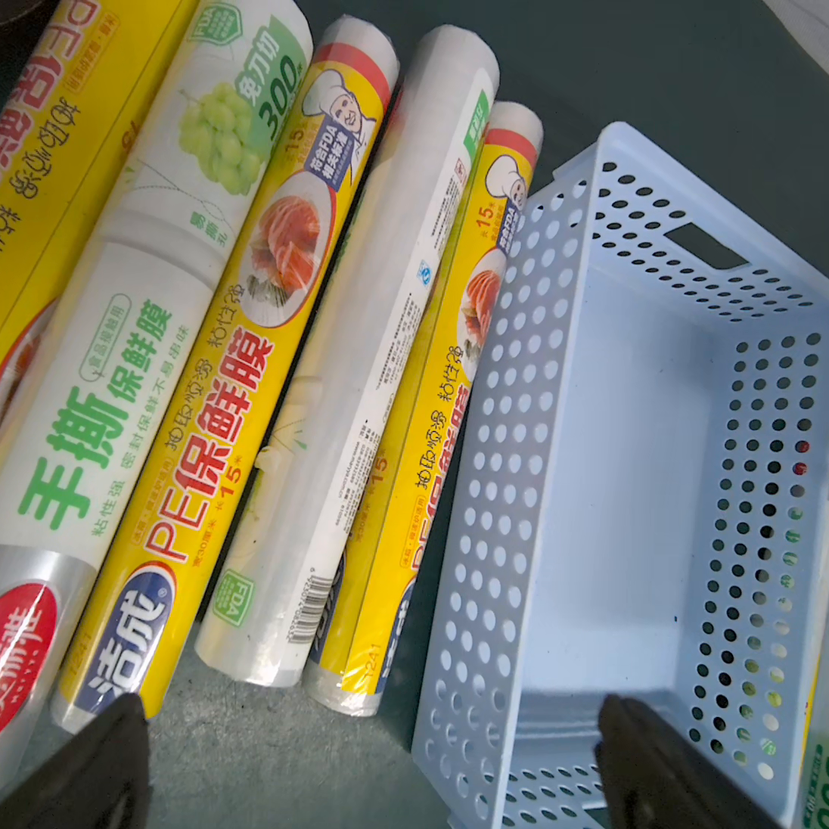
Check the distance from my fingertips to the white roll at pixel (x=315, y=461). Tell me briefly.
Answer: 13.4 centimeters away.
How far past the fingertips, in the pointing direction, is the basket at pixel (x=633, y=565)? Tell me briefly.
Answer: About 23.3 centimeters along the axis.
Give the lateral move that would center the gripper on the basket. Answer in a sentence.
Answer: My estimate is 18.5 centimeters right.
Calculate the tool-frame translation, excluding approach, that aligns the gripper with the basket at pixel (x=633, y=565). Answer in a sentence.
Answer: It's 18.5 centimeters right and 15.7 centimeters down.
